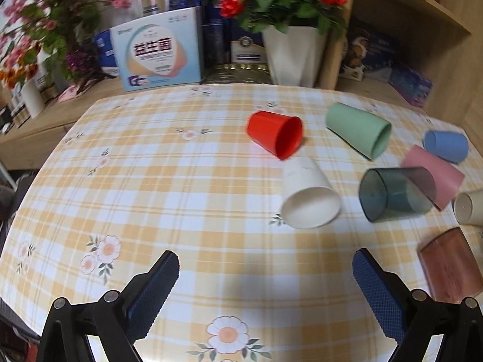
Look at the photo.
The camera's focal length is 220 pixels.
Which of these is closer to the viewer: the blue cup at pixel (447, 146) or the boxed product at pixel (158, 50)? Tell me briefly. Looks like the blue cup.
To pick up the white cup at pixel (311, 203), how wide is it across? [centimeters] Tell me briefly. The white cup at pixel (311, 203): about 5.5 cm.
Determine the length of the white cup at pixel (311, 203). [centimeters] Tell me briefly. Approximately 8.1 cm.
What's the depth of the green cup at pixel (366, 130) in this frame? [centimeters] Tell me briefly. It's about 29.4 cm away.
